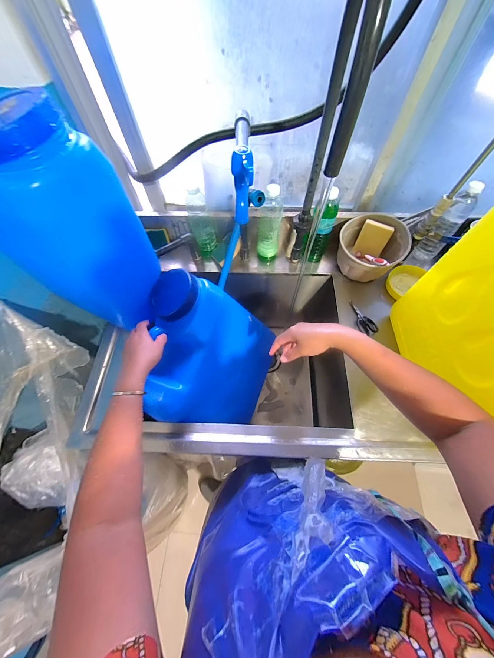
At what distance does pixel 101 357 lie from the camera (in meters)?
0.617

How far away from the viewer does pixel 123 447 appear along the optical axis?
0.341 m

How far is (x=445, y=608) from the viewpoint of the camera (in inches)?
6.81

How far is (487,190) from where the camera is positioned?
73.7 cm

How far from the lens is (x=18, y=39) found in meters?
0.424

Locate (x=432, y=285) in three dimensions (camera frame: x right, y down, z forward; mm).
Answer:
(356, -84, 462)

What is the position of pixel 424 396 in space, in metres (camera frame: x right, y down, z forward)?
(0.248, 0.095, 0.337)

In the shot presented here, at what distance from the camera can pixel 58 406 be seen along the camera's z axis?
0.560 metres

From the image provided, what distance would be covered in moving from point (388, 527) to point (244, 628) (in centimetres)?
14.8

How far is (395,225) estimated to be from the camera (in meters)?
0.636

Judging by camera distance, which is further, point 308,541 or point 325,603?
point 308,541

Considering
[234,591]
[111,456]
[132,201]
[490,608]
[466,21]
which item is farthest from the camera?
[132,201]

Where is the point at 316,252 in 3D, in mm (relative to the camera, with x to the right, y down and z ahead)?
(206, -228, 715)

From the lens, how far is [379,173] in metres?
0.652

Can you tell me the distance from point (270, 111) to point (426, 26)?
307 millimetres

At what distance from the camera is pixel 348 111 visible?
0.256 m

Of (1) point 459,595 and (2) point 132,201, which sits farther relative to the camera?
(2) point 132,201

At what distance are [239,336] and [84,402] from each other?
39.2cm

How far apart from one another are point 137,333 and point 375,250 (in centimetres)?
66.0

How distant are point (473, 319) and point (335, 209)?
38.0 centimetres

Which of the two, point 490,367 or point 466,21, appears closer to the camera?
point 490,367

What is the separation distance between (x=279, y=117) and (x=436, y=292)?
0.549 metres

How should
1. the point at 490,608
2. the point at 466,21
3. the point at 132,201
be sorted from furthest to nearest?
the point at 132,201
the point at 466,21
the point at 490,608
